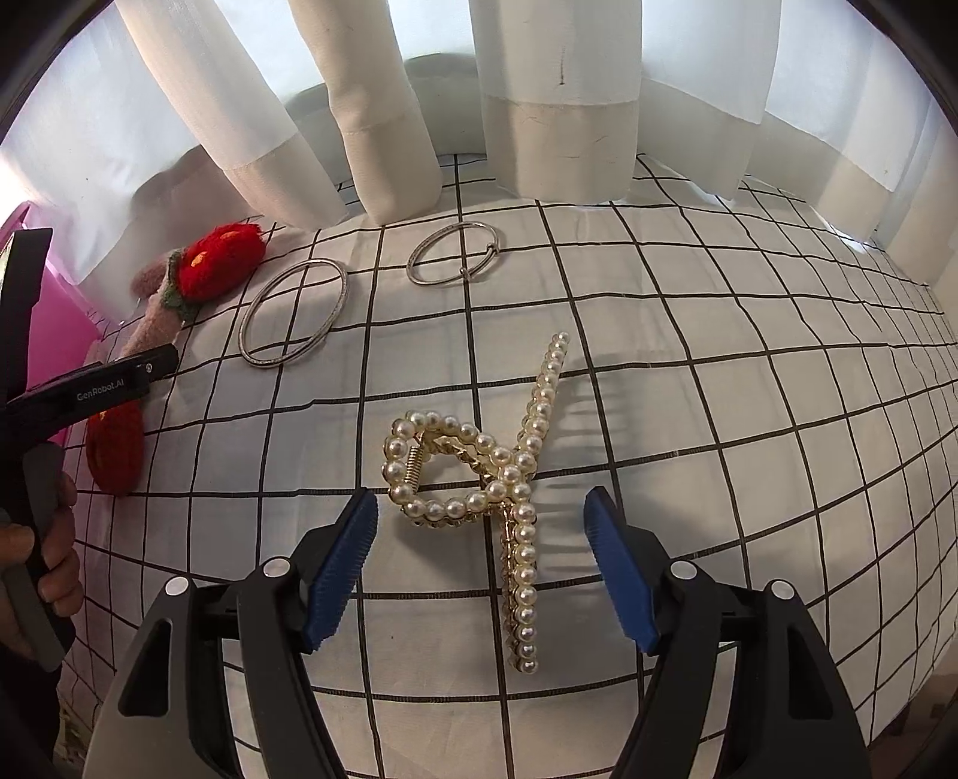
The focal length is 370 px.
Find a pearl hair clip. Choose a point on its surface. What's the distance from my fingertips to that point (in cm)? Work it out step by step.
Where the fingertips would meet: pixel (484, 509), depth ≈ 12.9 cm
Pearl hair clip: pixel (514, 509), depth ≈ 9.7 cm
Forward = object depth - fingertip depth = 9.7 - 12.9 = -3.2 cm
Right of the fingertips ≈ 0.8 cm
Down from the fingertips ≈ -0.9 cm
Total distance = sqrt(forward^2 + right^2 + down^2) = sqrt((-3.2)^2 + 0.8^2 + (-0.9)^2) = 3.4 cm
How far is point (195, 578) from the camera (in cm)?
11.7
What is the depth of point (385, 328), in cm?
16.4
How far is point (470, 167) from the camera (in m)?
0.226
